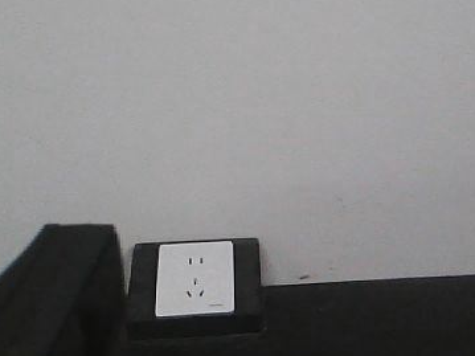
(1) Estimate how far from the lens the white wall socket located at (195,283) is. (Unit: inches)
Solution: 28.4in
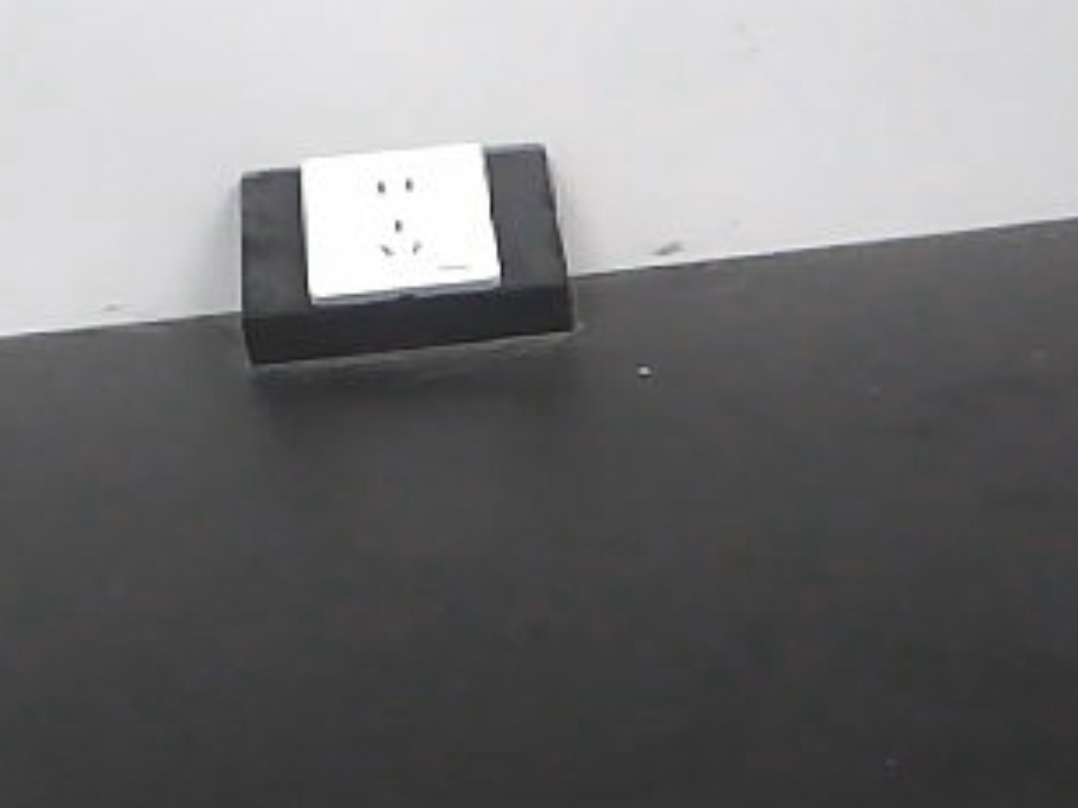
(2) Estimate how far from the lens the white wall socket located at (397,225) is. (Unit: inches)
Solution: 30.2in
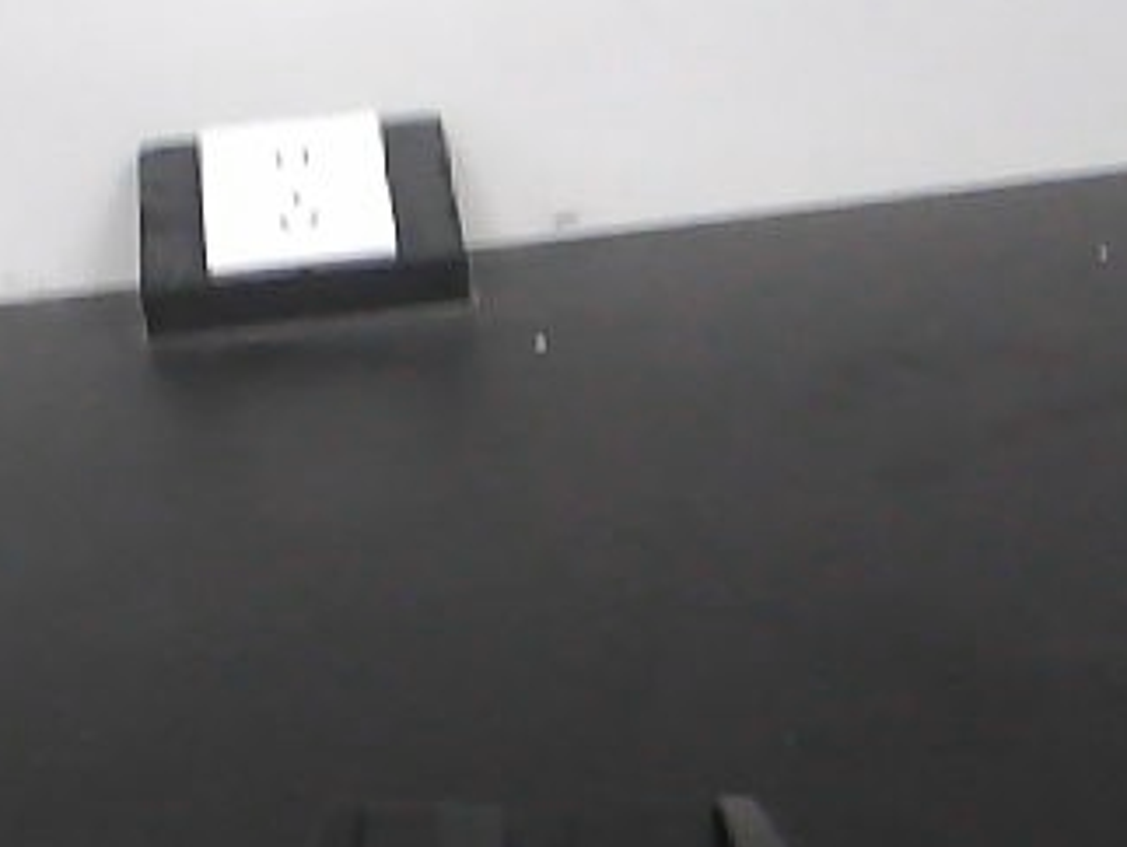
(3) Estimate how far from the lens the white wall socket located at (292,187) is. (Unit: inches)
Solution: 30.3in
